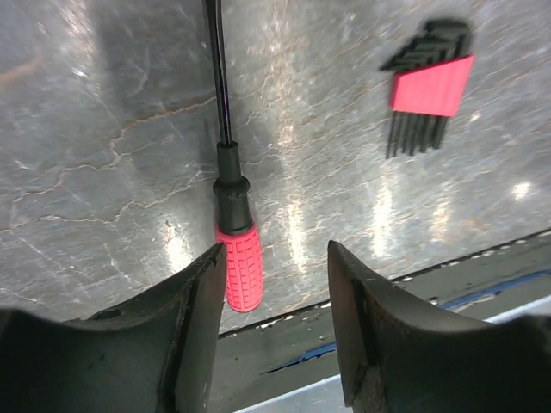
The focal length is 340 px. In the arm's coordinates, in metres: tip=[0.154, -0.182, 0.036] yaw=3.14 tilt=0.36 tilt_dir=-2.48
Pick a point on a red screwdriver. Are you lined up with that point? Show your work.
Red screwdriver: at (236, 228)
Spot straight below the gripper: (258, 209)
Offset right in the image ≈ -0.014 m
Offset up in the image ≈ 0.004 m
Image right, in the arm's axes = (cos(yaw), sin(yaw)) = (cos(3.14), sin(3.14)) = (-1.000, 0.002)
Image up, in the arm's axes = (-sin(yaw), cos(yaw)) = (-0.002, -1.000)
Move = offset right · image right + offset up · image up = -0.014 · (-1.000, 0.002) + 0.004 · (-0.002, -1.000) = (0.014, -0.004) m
Goal = tip + move = (0.154, -0.182) + (0.014, -0.004) = (0.168, -0.186) m
Distance to move = √(0.014² + (-0.004)²) = 0.015 m
Lined up (within 0.02 m)? 0.015 < 0.02, so yes
